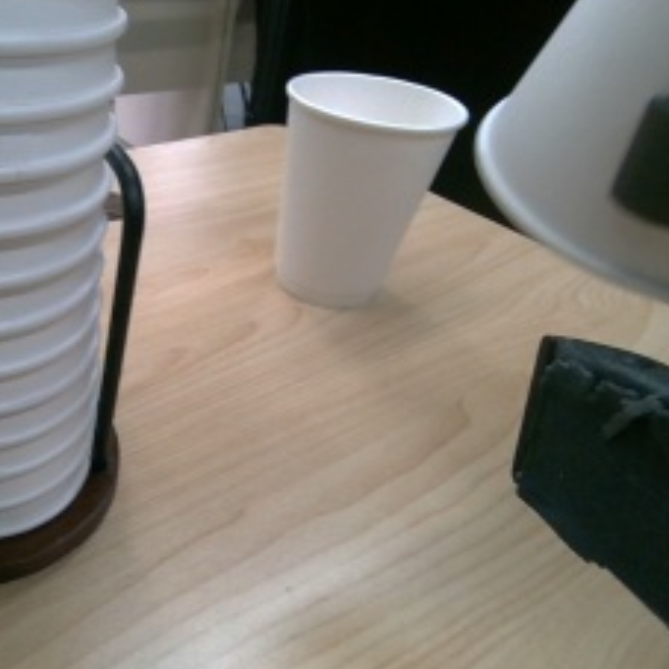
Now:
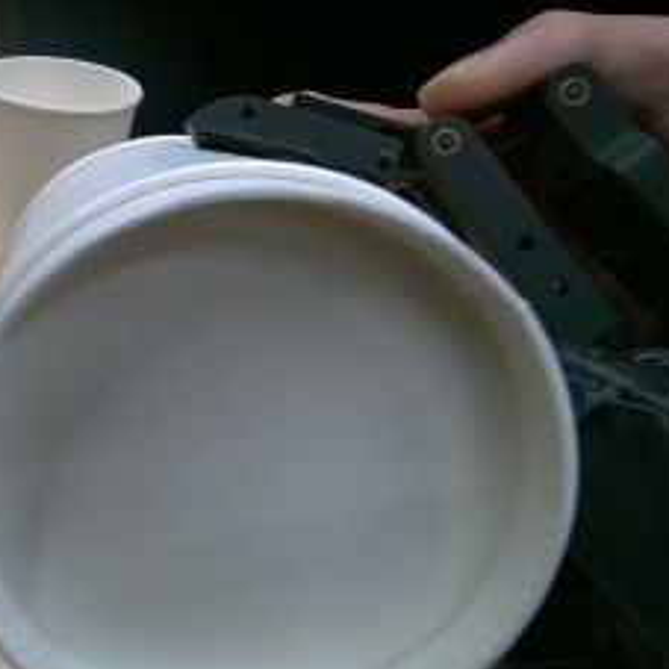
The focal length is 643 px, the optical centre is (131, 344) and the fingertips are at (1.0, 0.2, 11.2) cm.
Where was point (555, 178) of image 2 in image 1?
out of view
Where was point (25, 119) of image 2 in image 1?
[340, 133]
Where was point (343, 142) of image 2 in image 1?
out of view
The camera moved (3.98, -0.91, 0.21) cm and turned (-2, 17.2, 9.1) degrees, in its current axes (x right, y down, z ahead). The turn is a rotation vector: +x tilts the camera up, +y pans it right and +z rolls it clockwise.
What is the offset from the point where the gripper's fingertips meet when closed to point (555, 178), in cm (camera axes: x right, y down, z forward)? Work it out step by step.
Same point in image 1: out of view, so can't triangulate
Depth by eye ≈ 11.7 cm
Right of the camera = (x - centre x) × depth / focal length = (555 - 131) × 11.7 / 643 = 7.7 cm
Down from the camera = (y - centre y) × depth / focal length = (178 - 344) × 11.7 / 643 = -3.0 cm
From the fingertips = (right, down, depth) - fingertips = (7.7, -3.0, 11.7) - (1.0, 0.2, 11.2) = (6.7, -3.2, 0.5) cm
If I closed now, would that point be between the fingertips? no
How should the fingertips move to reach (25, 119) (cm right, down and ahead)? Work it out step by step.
Same point in image 1: (340, 133)
Lens distortion: small
With the camera's turn undone = (340, 133) rotated by (2, -17.2, -9.1) degrees = (106, 103)
Parallax in x = 106 - 25 = 81 px
Pixels from centre = 106 - 131 = -25 px
Depth = (focal length × move right - pixels from centre × move ahead) / parallax = (643 × 3.98 - (-25) × 0.21) / 81 = (2559.14 - (-5.25)) / 81 = 2564.39 / 81 = 31.7 cm
Right of the camera = (x - centre x) × depth / focal length = (25 - 131) × 31.7 / 643 = -5.2 cm
Down from the camera = (y - centre y) × depth / focal length = (119 - 344) × 31.7 / 643 = -11.1 cm
From the fingertips = (right, down, depth) - fingertips = (-5.2, -11.1, 31.7) - (1.0, 0.2, 11.2) = (-6.2, -11.3, 20.5) cm
If I closed now, would that point be between the fingertips? no
